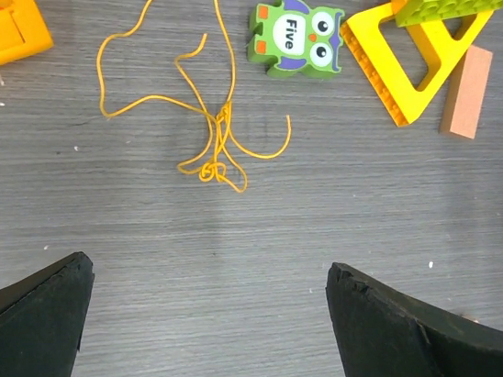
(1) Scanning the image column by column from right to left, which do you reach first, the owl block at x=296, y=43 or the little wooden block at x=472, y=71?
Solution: The little wooden block.
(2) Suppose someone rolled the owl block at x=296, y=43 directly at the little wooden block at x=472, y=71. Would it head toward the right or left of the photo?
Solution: Right.
